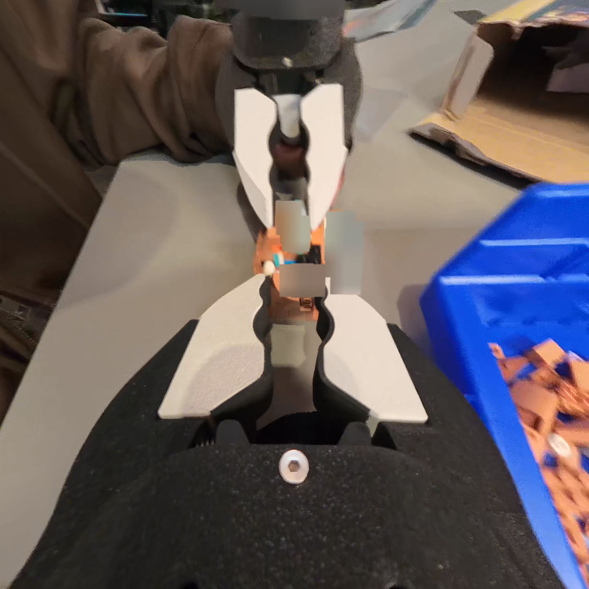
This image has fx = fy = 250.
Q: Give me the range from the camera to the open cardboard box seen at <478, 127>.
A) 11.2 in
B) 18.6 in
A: A
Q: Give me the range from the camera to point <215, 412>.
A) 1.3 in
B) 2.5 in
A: B
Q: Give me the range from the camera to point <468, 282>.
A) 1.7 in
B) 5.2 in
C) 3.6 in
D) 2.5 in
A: B
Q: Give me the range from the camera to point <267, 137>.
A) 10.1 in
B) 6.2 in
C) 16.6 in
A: B
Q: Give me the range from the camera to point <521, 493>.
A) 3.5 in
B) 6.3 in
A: A
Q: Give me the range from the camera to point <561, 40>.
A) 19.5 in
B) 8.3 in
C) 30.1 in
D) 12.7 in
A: D
